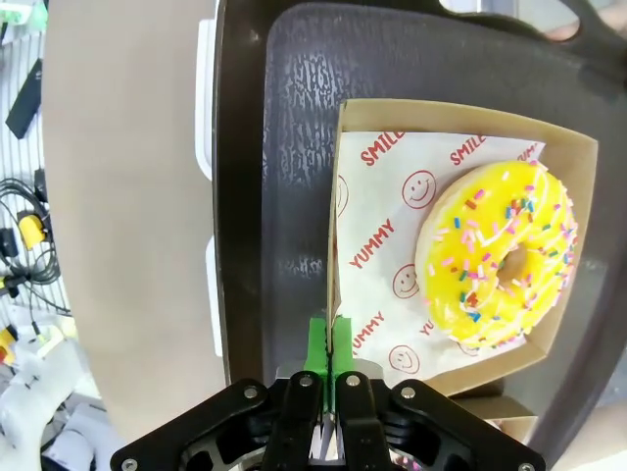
<question>The surface at <46, 454> is how far from the camera?</question>
<answer>Approx. 1.407 m</answer>
<question>Give me the range from the camera to the surface at <467, 284>.</question>
<answer>Approx. 0.142 m</answer>
<question>Along the viewing direction, how far away is the surface at <255, 414>?</question>
<answer>Approx. 0.095 m</answer>
<question>Say which is nearer to the lens: the surface at <330, 24> or the surface at <111, 20>.</question>
<answer>The surface at <330, 24></answer>
<question>From the camera's viewpoint, is the surface at <339, 332> closer in than the surface at <152, 270>? (yes/no)</question>
<answer>Yes</answer>
